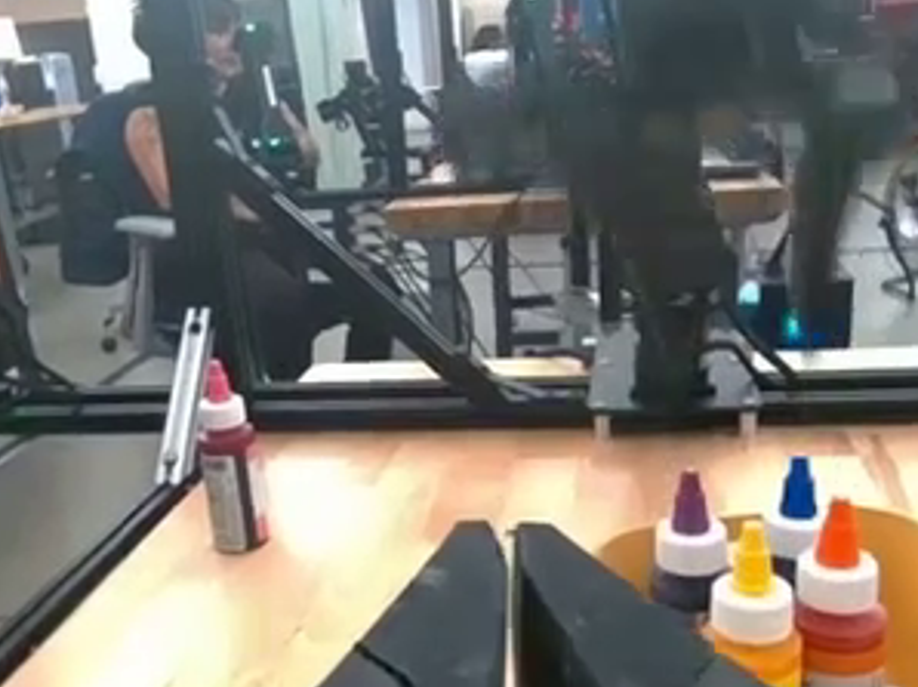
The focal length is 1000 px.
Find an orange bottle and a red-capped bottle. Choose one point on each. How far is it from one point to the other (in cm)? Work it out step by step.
Orange bottle: at (750, 617), depth ~ 33.9 cm
Red-capped bottle: at (229, 466), depth ~ 61.3 cm
Offset in the image plane ~ 23.1 cm
Depth offset = 61.3 - 33.9 = 27.4 cm
Straight-line distance = sqrt(offset in the image plane**2 + depth offset**2) = sqrt(23.1**2 + 27.4**2) = 35.8 cm
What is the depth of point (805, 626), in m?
0.356
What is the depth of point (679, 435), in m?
0.749
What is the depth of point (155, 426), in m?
0.863
